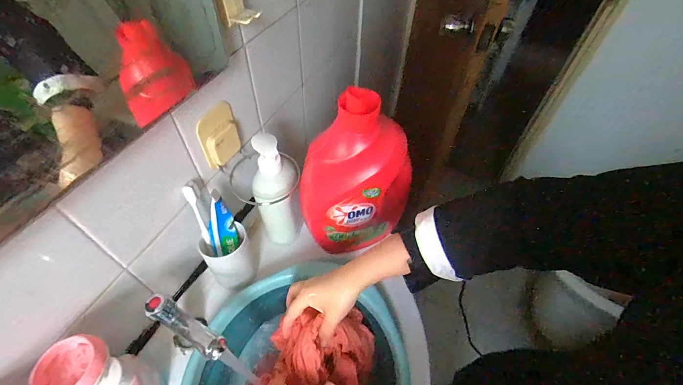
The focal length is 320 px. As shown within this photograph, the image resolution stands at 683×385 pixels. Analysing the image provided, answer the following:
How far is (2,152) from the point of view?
510 millimetres

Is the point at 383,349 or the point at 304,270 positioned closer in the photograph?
the point at 383,349

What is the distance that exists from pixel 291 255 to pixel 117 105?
399 millimetres

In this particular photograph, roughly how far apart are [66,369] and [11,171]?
377 millimetres

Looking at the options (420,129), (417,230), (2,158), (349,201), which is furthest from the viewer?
(420,129)

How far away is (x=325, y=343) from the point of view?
43.4 cm

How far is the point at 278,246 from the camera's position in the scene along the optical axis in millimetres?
587

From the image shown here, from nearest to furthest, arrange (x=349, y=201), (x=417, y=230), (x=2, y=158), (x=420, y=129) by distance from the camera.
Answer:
1. (x=417, y=230)
2. (x=349, y=201)
3. (x=2, y=158)
4. (x=420, y=129)

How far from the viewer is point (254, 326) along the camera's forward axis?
51.5cm

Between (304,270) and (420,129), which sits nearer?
(304,270)

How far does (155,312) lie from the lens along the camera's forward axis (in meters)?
0.41

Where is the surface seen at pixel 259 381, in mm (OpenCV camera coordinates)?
(-112, 259, 442)

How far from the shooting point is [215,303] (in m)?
0.52

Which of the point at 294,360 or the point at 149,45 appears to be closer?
the point at 294,360

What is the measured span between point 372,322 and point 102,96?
57.7 cm

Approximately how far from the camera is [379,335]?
490 millimetres

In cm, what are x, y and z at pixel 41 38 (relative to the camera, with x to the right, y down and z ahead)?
(-48.8, -25.0, 52.5)

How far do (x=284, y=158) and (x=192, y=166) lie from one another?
0.13m

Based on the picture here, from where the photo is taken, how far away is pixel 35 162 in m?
0.53

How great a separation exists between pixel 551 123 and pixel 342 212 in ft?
1.56

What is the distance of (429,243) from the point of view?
1.265ft

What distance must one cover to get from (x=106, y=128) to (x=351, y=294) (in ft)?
1.63

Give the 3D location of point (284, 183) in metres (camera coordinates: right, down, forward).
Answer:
(-0.089, -0.014, 0.500)
